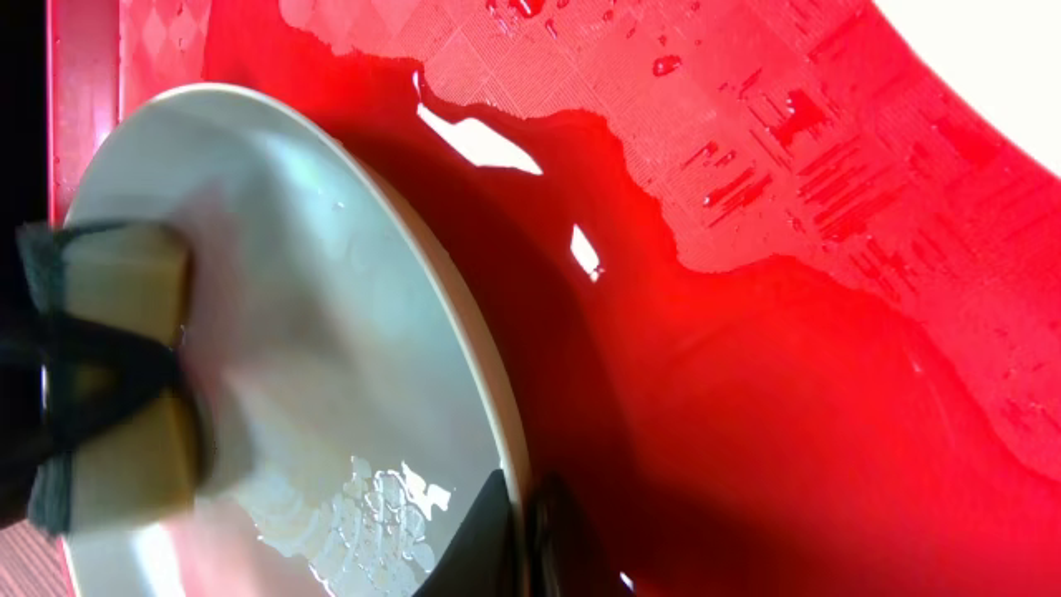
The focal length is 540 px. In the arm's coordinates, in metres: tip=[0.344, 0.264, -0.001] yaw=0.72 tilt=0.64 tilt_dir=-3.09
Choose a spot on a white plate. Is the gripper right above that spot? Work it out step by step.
White plate: at (343, 362)
Where the gripper would land: (540, 483)
Error right in the picture: about -0.049 m
Error up in the picture: about 0.019 m
Picture right, in the arm's axes = (cos(yaw), sin(yaw)) = (cos(0.72), sin(0.72)) = (0.752, 0.659)
Picture up, in the arm's axes = (-sin(yaw), cos(yaw)) = (-0.659, 0.752)
Move = error right * picture right + error up * picture up = -0.049 * (0.752, 0.659) + 0.019 * (-0.659, 0.752) = (-0.049, -0.018) m
Goal = tip + move = (0.344, 0.264) + (-0.049, -0.018) = (0.295, 0.246) m
Distance to move = sqrt((-0.049)^2 + (-0.018)^2) = 0.052 m
Lined up (within 0.02 m)? 0.052 >= 0.02, so no
